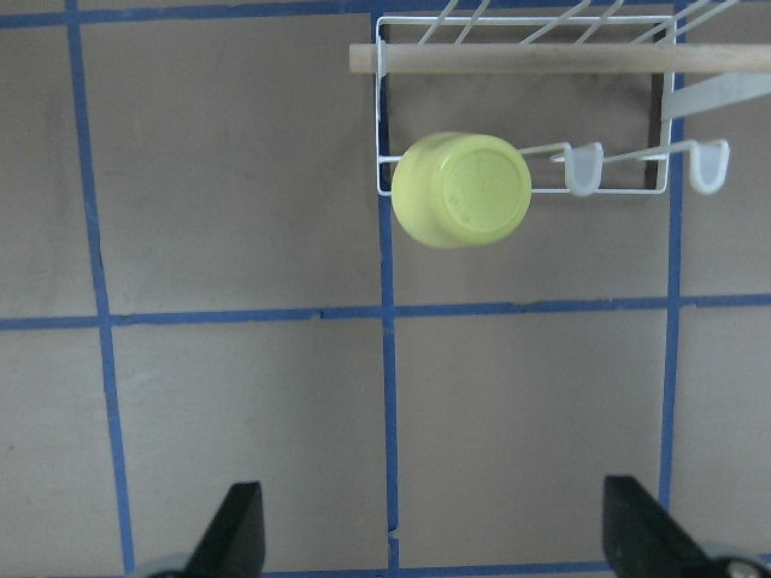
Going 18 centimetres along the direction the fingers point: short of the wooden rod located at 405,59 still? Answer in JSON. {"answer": false}
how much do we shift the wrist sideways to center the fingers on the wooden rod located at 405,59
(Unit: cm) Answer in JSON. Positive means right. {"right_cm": -0.4}
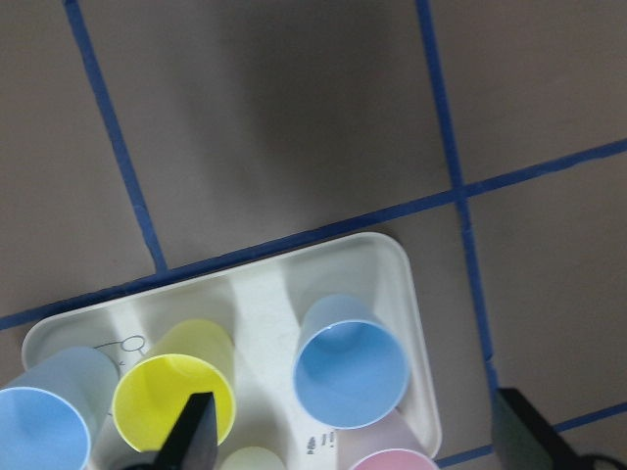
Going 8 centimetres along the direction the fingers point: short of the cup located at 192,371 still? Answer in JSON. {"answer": true}
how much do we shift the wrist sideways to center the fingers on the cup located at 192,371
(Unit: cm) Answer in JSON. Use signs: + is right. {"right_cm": -11.0}
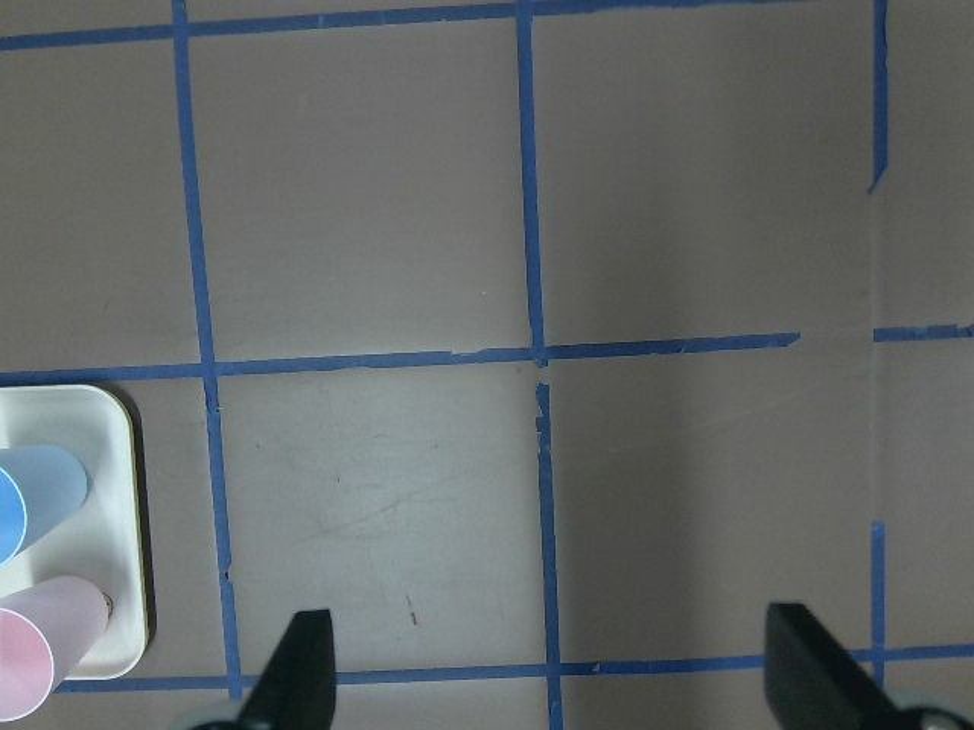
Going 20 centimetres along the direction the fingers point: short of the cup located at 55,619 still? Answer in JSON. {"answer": true}
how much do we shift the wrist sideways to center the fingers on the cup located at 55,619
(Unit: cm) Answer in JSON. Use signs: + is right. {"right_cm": -30.1}
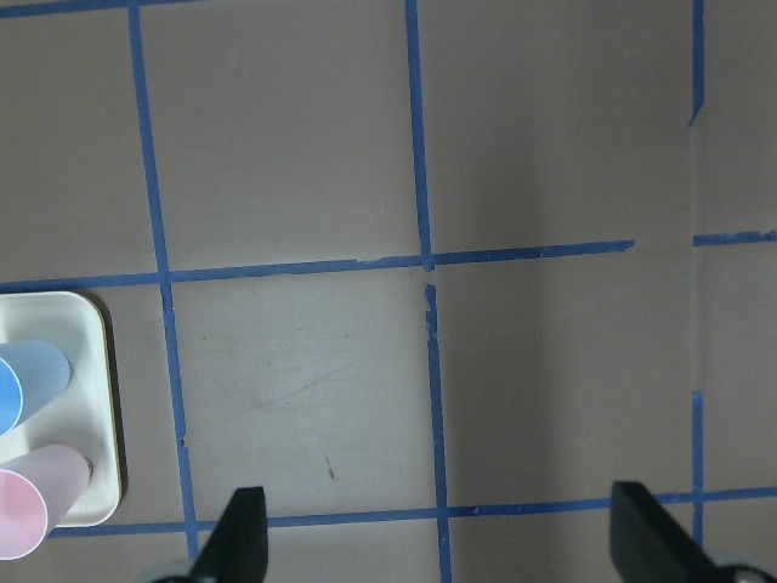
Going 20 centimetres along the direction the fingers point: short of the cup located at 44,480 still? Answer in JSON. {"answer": true}
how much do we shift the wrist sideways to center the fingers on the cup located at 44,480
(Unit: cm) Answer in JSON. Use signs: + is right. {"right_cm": -30.0}
